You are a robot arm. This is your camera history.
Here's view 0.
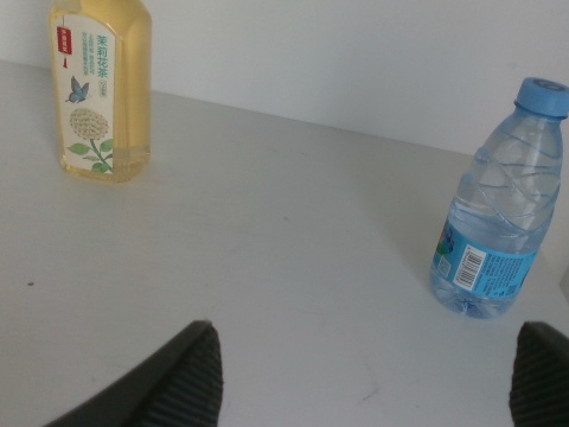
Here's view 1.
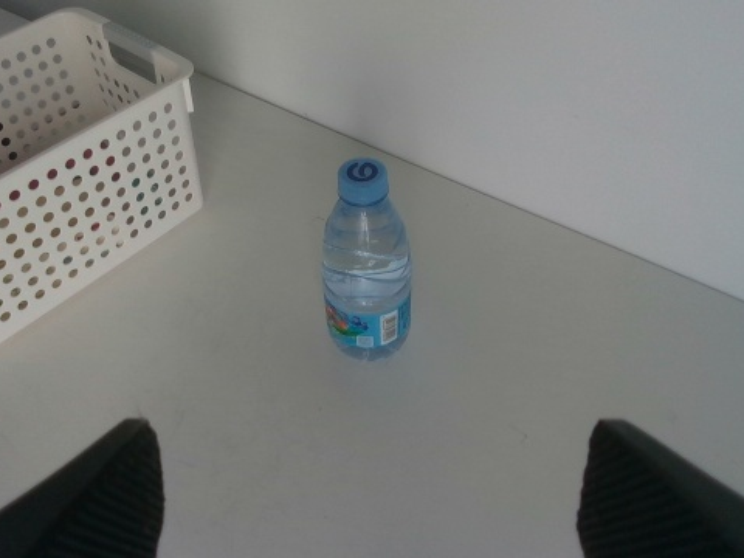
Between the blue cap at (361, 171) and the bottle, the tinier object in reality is the blue cap.
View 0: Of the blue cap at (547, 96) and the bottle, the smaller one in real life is the blue cap.
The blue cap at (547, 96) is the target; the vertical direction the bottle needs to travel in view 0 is up.
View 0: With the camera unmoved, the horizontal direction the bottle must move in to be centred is left.
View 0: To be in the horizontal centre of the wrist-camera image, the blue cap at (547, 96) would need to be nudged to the left.
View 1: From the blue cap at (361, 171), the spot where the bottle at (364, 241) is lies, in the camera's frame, 0.3 centimeters right, 4.4 centimeters down and 1.4 centimeters forward.
